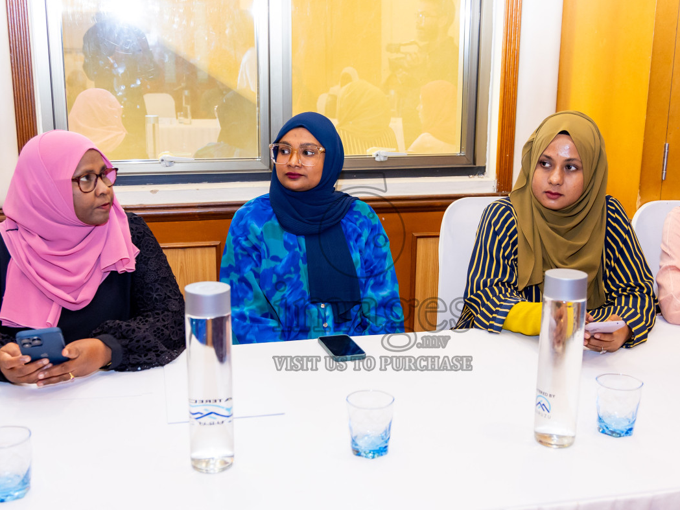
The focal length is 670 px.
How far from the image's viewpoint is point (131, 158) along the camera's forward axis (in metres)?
2.74

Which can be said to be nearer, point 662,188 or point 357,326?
point 357,326

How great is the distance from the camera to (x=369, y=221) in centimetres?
204

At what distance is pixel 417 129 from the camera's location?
296 cm

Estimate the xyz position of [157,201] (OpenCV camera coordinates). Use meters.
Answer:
(-0.73, -0.21, 2.72)

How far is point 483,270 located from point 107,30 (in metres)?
1.78

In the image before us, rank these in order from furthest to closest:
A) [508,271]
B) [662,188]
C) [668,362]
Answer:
1. [662,188]
2. [508,271]
3. [668,362]

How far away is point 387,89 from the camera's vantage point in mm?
2877

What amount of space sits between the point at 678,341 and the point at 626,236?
353mm

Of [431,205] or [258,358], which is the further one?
[431,205]

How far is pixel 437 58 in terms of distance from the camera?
9.55 feet

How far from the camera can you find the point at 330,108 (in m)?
2.84

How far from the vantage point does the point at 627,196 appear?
8.48 ft

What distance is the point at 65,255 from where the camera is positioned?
5.24ft

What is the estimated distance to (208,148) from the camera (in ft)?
9.19

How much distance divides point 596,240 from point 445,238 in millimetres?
425

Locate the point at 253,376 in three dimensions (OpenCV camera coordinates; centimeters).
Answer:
(-17, 24, 132)

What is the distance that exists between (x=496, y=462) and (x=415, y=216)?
1.95 m

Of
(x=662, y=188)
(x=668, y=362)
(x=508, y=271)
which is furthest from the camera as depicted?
(x=662, y=188)

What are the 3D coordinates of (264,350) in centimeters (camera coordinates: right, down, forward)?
(-16, 21, 146)

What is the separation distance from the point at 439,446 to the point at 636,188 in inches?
72.7

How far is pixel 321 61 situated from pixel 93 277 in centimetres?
153

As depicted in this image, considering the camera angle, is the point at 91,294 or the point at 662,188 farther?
the point at 662,188
